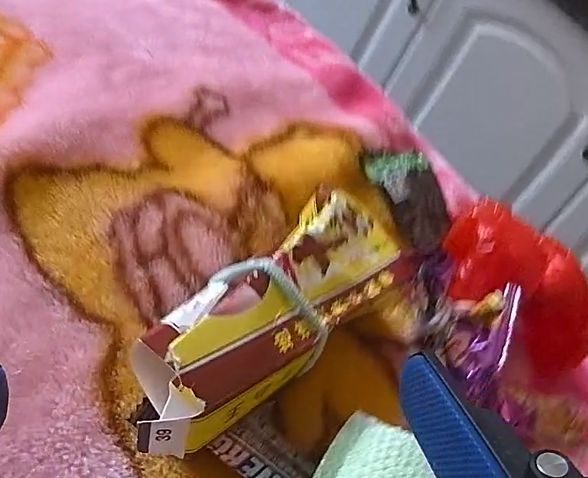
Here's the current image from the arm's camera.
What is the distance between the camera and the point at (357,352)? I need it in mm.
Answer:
The depth is 199 mm.
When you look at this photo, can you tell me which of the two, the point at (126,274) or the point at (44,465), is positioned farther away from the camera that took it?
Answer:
Looks like the point at (126,274).
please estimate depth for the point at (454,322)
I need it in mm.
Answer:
Around 199 mm.
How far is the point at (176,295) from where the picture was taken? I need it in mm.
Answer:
175 mm, roughly.
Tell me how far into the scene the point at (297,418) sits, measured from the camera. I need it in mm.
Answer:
Roughly 167 mm.
